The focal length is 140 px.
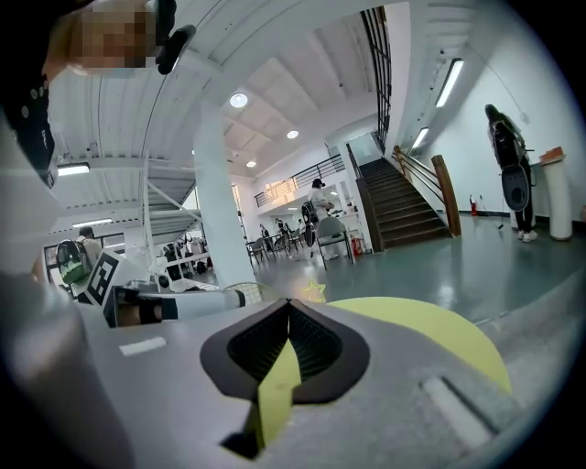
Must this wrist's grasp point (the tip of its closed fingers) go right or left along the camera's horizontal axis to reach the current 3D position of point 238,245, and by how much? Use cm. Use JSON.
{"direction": "left", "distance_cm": 43.7}

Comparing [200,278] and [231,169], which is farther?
[231,169]

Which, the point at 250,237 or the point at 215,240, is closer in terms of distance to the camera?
the point at 215,240

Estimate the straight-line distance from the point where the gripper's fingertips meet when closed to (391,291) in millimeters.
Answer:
1428

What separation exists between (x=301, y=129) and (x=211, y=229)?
24.303 ft

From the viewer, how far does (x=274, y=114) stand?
5.05m

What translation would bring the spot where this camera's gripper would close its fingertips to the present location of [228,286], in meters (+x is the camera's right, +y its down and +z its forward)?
(-0.494, 0.393, 0.905)

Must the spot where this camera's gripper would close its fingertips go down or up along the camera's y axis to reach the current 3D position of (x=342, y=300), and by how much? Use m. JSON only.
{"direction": "down", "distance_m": 0.211}

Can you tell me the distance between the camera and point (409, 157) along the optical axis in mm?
2418

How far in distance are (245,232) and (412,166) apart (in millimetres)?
7594

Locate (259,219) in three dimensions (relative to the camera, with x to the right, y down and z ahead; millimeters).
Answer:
(-1869, -684, 8108)

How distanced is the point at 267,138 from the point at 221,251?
750.4 centimetres

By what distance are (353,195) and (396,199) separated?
1.42 metres

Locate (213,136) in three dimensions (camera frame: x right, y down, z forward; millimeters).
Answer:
(-738, -909, 1070)

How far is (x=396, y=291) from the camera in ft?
3.34

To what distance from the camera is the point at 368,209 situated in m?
2.10

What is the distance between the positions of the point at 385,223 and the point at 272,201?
20.173ft

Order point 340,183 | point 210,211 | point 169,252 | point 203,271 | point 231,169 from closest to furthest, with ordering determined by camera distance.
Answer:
point 210,211, point 169,252, point 203,271, point 340,183, point 231,169

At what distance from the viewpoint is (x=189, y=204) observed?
554.8 centimetres

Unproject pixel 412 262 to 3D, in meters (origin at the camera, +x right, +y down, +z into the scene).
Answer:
(1.519, 0.396, 1.377)

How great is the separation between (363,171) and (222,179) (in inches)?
215.59

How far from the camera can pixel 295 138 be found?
21.345 ft

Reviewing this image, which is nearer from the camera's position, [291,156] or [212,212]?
[212,212]

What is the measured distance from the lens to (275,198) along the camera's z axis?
24.912 feet

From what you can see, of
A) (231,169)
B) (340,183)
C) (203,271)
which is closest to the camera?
(203,271)

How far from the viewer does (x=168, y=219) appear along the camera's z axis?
3.572 feet

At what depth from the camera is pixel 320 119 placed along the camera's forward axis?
5.60m
